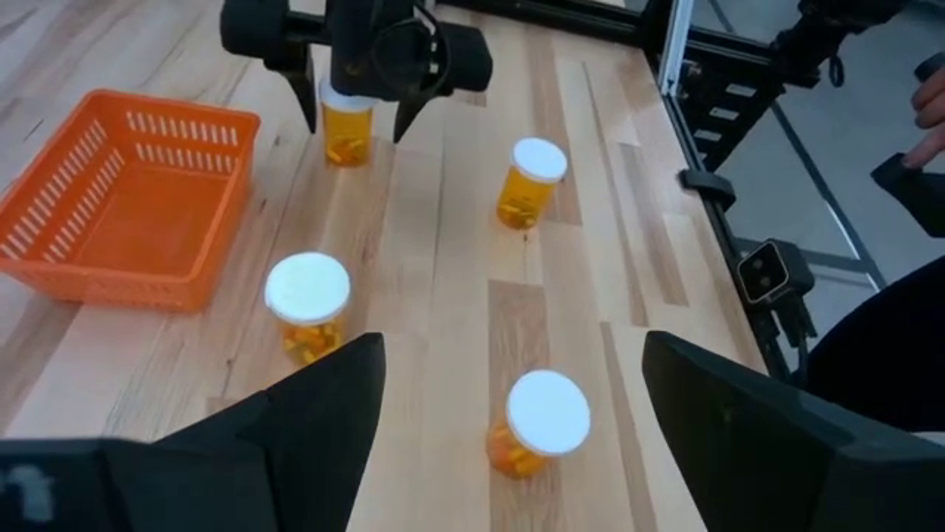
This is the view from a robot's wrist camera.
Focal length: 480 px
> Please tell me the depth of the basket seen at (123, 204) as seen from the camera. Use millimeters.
342 millimeters
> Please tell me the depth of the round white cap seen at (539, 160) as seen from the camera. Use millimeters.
375 millimeters
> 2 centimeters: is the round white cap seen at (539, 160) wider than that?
Yes
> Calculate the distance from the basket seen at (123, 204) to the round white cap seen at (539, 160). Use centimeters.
30.9 centimeters
